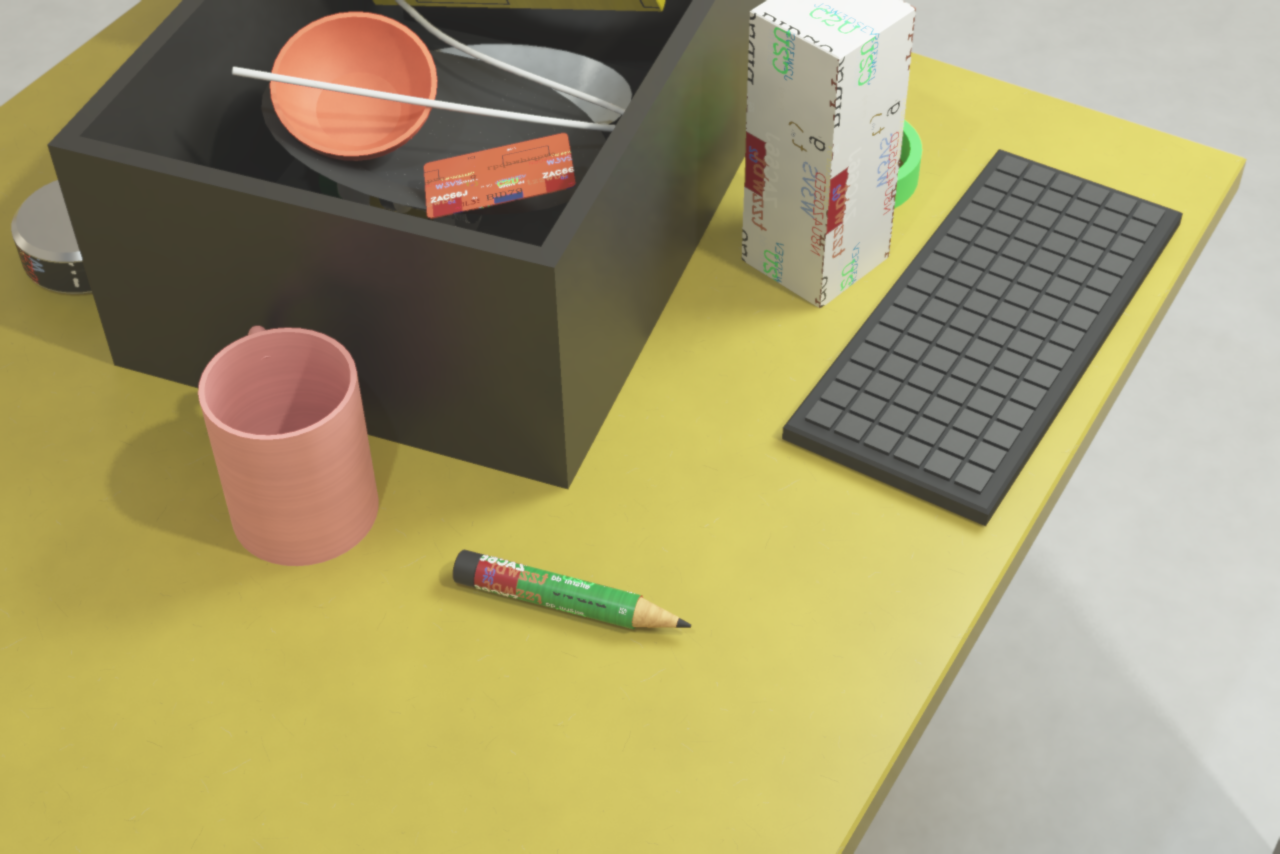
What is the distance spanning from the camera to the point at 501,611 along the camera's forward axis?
1.022 meters

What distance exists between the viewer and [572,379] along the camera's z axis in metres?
1.036

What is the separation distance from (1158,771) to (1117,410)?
0.492m

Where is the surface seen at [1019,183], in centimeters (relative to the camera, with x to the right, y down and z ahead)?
(24.9, -16.0, 123.8)

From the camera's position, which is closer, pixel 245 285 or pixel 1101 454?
pixel 245 285

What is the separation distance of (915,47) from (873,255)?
156.0 centimetres

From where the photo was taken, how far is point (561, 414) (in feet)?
3.404

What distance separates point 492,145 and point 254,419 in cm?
24.6

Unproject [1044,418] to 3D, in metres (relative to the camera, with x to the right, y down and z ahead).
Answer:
(0.235, -0.005, 1.096)

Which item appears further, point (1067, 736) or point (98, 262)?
point (1067, 736)

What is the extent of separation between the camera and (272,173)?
1264 mm

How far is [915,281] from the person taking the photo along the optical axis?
1174mm

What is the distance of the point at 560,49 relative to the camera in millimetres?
1366

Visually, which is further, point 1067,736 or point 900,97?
point 1067,736

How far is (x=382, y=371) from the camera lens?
1067mm

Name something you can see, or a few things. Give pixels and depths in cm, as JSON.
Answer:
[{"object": "keyboard", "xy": [984, 335], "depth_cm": 114.0}, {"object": "card", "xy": [498, 175], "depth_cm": 108.7}]

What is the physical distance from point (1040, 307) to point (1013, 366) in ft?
0.184

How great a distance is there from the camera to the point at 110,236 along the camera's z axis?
107.0 centimetres
